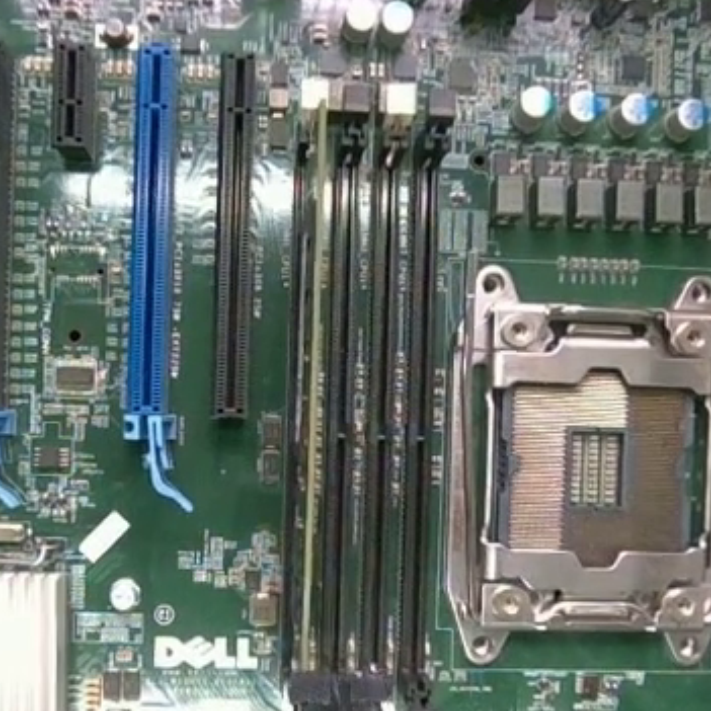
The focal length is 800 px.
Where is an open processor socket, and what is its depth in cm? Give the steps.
Location: (594, 464)
Endpoints: (591, 308), (591, 630)
Size in the image = 630 - 308 = 322 px
Physical size ≈ 8.3 cm
Distance from the camera = focal length · physical size / size in the image = 800 · 8.3 / 322 = 20.6 cm
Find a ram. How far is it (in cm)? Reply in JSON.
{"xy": [310, 402], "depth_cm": 20.3}
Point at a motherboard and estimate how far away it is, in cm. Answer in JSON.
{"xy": [108, 547], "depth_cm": 20.3}
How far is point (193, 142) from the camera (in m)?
0.20
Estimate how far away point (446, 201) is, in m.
0.21
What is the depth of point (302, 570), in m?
0.20
